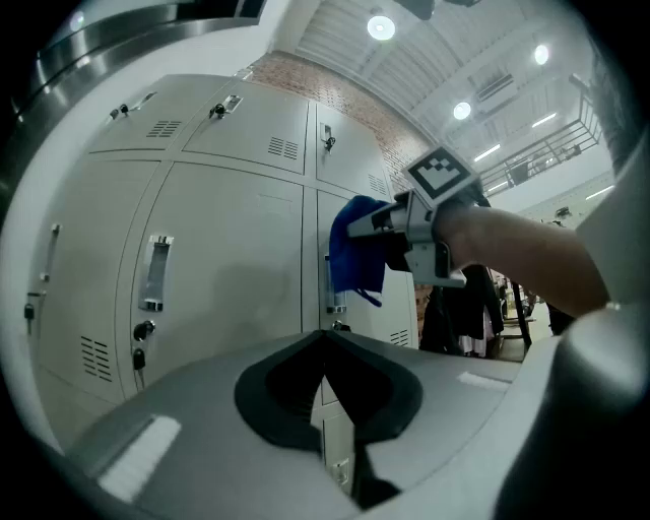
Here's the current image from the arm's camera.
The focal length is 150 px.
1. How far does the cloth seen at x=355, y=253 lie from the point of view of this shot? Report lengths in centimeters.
about 23.1 centimetres
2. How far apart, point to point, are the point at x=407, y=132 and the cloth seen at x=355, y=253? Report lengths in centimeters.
about 458.0 centimetres
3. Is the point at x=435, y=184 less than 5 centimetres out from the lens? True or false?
false
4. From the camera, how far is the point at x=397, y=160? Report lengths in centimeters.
about 203.6 centimetres
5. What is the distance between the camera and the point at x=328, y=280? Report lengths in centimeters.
about 27.4 centimetres
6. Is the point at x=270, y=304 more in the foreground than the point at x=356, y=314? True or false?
true
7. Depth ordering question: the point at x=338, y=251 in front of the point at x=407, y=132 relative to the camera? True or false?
true
